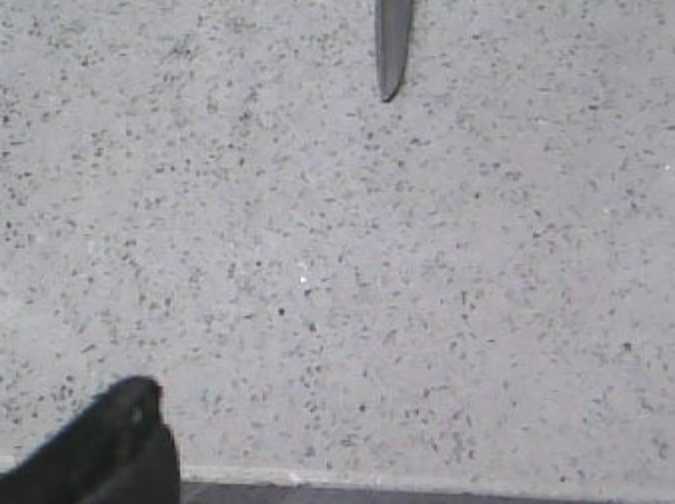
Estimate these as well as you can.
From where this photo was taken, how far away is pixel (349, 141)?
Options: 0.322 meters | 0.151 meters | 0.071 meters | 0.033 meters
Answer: 0.322 meters
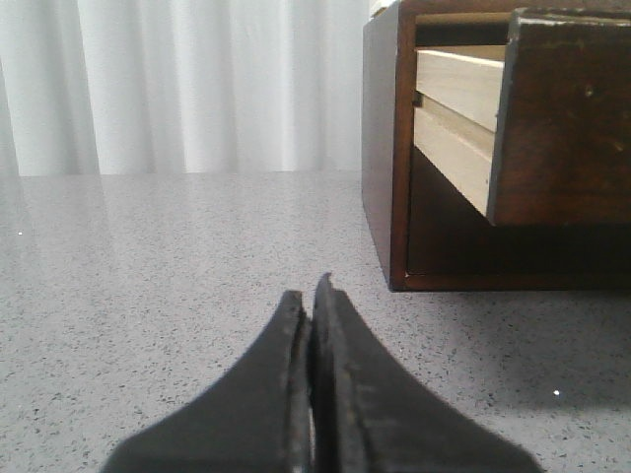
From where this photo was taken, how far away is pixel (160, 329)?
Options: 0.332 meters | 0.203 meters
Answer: 0.332 meters
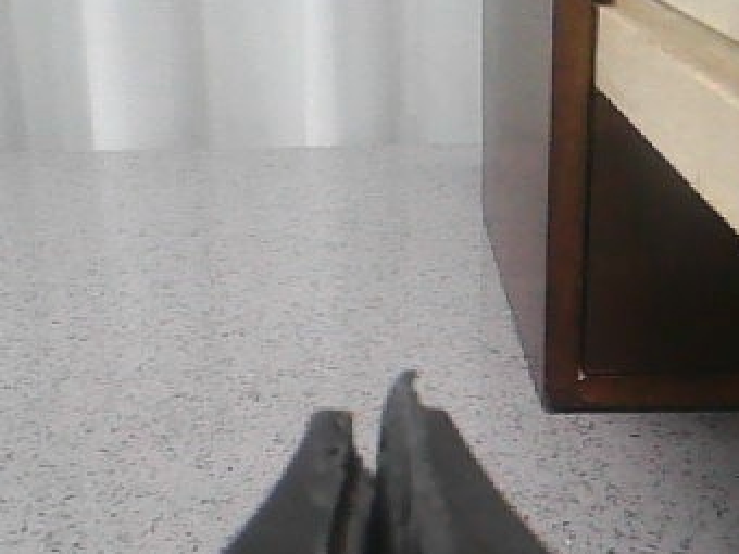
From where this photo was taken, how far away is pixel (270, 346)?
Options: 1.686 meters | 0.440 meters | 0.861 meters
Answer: 0.440 meters
